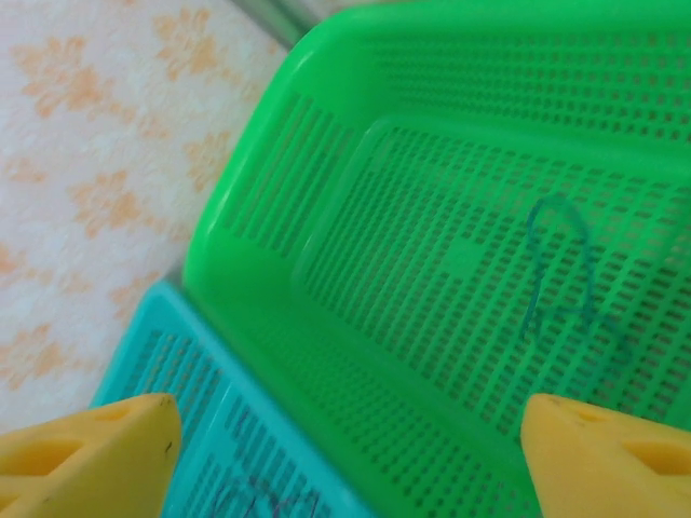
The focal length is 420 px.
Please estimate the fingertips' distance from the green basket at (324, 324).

10.3 inches from the fingertips.

